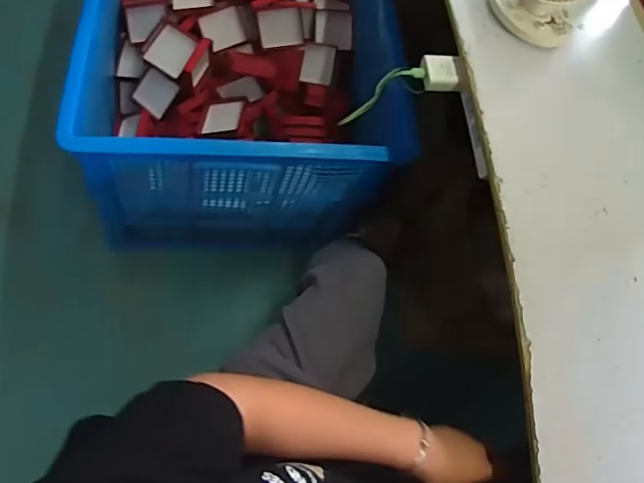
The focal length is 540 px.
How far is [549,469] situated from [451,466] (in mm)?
105

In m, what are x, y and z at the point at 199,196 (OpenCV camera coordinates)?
(-0.228, -0.084, 0.978)

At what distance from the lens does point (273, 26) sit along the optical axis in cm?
106.5

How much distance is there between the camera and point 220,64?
107.0 cm

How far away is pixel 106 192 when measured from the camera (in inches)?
36.60

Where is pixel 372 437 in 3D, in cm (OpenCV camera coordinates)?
(4.7, 18.1, 47.1)

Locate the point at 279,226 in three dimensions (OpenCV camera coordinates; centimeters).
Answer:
(-8.8, -3.0, 112.0)

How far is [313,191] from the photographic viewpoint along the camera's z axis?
992 millimetres

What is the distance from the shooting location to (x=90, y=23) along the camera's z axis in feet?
2.630

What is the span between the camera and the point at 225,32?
3.540ft

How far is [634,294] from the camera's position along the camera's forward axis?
58.2cm

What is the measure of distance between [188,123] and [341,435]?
776 mm

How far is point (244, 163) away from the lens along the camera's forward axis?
877 millimetres

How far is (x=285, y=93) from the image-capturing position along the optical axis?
1125mm
